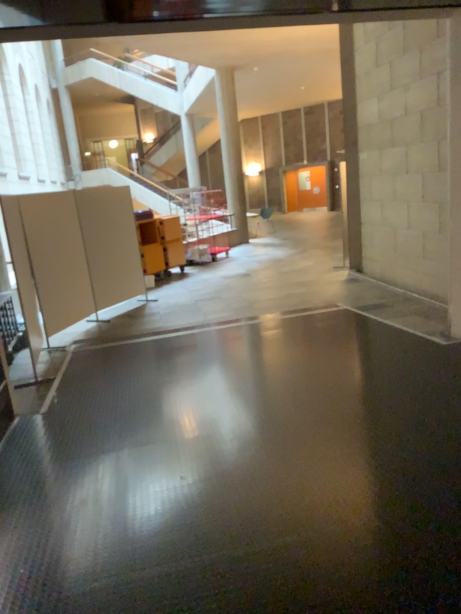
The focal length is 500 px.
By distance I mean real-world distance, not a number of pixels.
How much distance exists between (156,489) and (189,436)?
2.03 ft

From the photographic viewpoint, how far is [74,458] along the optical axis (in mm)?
3170

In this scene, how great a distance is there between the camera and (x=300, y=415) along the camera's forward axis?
341cm

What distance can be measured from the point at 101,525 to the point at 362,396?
2002 millimetres

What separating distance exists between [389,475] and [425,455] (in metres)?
0.27

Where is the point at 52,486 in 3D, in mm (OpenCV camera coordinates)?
(-1012, 1030, 2850)

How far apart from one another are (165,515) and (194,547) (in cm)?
31

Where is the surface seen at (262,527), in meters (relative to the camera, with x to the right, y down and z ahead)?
(0.14, 1.00, 2.25)

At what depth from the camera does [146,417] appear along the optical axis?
3703mm

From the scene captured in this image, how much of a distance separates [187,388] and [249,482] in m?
1.63

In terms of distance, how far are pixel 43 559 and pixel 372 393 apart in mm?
2347

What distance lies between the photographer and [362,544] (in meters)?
2.07

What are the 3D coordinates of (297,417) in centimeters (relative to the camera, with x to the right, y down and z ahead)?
(44, 75, 338)

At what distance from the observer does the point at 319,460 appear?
2.79m

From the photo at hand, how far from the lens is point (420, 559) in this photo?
1.95m

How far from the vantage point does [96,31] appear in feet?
12.0

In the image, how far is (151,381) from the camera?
447 centimetres

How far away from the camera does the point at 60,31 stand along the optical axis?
11.9 feet
